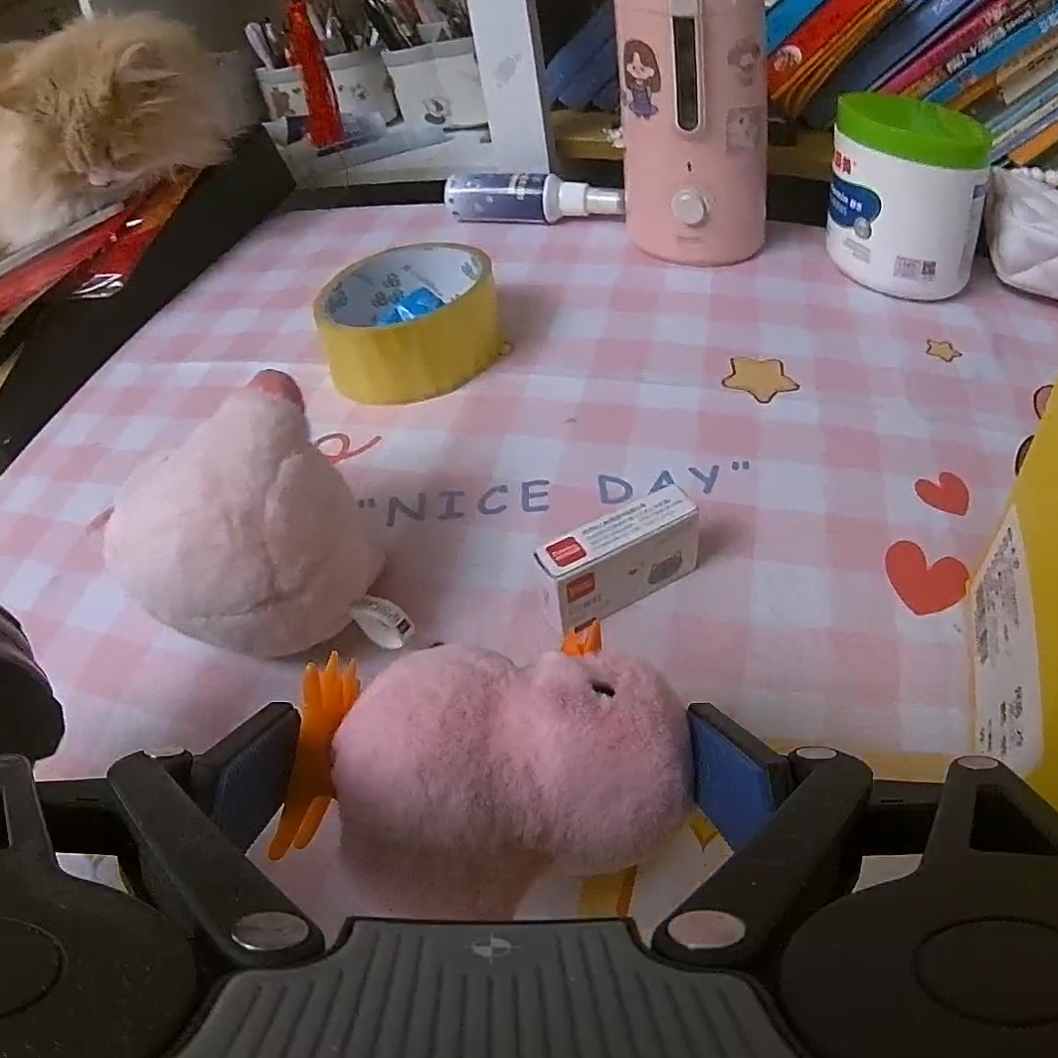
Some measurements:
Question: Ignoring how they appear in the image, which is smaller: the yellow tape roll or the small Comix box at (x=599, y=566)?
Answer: small Comix box

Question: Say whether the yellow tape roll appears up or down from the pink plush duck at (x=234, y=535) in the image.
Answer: up

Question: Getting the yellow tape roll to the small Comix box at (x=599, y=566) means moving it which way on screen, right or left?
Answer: right

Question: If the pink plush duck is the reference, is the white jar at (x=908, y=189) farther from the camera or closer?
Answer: farther

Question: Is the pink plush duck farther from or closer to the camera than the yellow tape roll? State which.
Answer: closer

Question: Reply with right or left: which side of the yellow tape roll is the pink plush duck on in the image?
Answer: left

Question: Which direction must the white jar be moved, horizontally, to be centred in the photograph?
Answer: left

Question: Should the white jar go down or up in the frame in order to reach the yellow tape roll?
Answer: down

